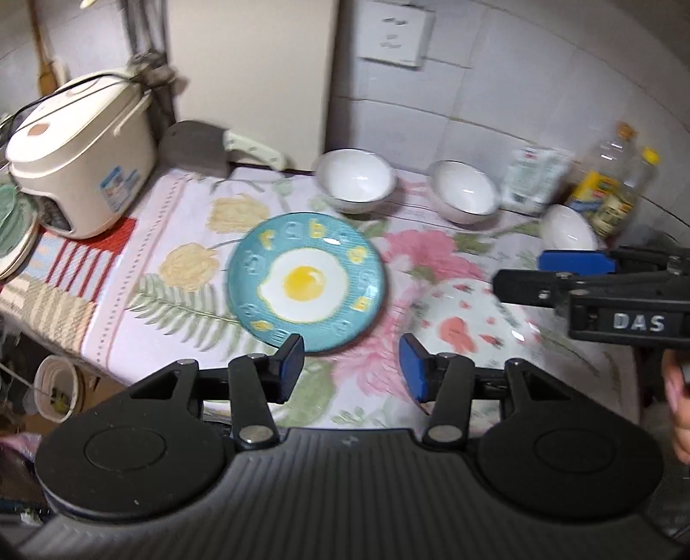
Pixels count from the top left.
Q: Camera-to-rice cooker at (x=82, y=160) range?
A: 12.3 in
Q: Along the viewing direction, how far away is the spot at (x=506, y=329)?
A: 15.9 in
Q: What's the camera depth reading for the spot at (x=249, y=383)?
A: 3.3 in
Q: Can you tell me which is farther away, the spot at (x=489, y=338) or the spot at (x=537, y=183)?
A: the spot at (x=537, y=183)
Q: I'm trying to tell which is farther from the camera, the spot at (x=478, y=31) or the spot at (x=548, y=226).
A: the spot at (x=548, y=226)
